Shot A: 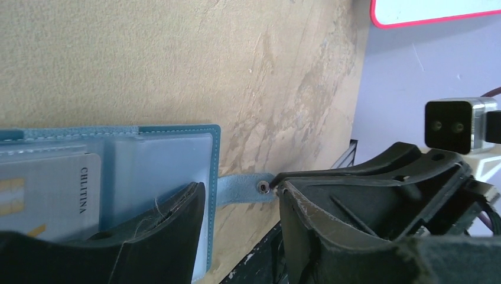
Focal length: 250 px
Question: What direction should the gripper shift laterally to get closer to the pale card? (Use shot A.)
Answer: left

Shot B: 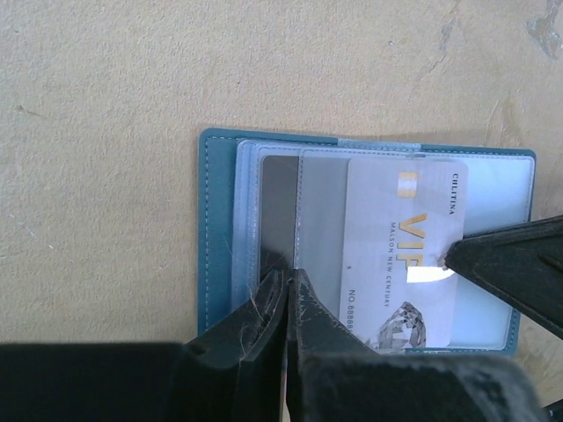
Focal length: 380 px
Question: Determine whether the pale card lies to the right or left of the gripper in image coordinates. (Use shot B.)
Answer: right

